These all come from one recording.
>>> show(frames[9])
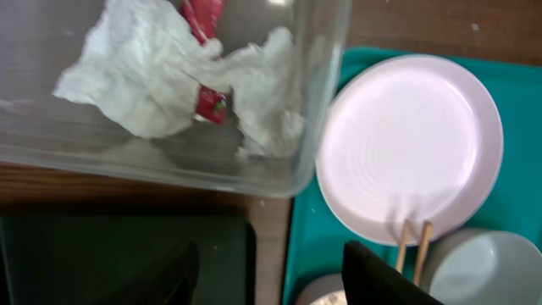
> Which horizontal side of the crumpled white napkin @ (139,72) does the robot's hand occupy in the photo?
right
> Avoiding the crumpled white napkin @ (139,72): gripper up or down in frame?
down
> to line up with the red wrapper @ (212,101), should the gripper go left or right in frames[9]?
left
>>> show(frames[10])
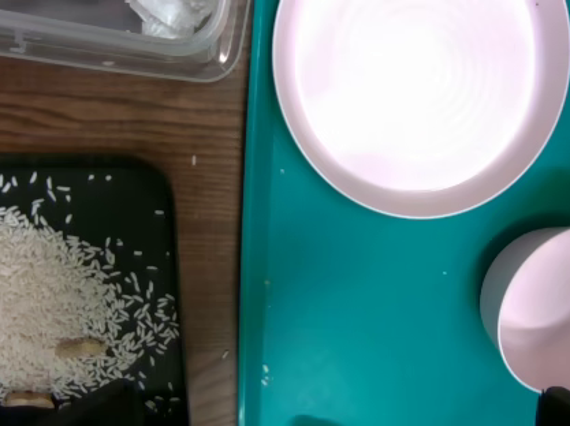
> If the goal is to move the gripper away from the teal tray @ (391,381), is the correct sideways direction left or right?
left
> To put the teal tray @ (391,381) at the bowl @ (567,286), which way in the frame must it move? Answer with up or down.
up
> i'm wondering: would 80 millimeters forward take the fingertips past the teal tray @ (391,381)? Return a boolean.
false
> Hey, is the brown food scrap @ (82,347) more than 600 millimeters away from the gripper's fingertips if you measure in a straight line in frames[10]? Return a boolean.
false
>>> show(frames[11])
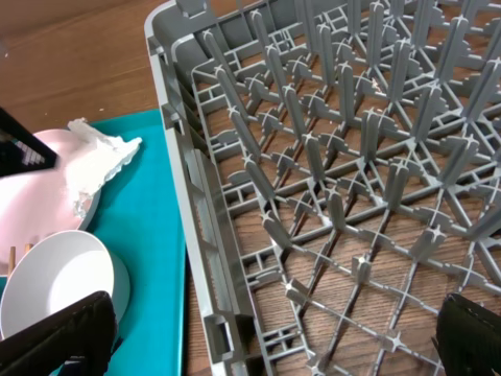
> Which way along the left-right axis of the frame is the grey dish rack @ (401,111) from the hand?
right
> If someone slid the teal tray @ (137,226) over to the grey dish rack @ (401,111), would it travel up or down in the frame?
up
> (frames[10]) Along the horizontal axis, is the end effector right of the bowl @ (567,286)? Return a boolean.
false
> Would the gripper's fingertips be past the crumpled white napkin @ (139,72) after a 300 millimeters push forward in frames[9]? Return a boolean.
true
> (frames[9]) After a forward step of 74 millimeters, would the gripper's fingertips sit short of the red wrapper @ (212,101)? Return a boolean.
true
